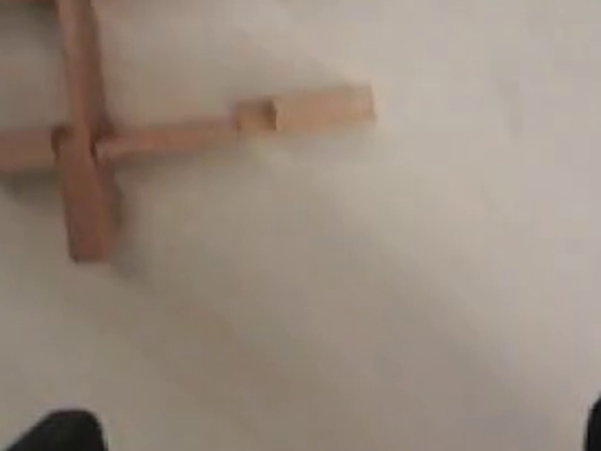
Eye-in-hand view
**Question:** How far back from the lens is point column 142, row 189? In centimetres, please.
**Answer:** 21.7

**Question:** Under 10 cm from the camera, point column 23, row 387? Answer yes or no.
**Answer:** No

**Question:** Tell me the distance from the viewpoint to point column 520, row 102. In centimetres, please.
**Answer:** 22.0

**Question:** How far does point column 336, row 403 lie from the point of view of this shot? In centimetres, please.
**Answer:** 22.7

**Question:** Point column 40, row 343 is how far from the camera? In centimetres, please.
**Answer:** 22.0

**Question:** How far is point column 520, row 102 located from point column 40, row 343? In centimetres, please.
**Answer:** 10.8

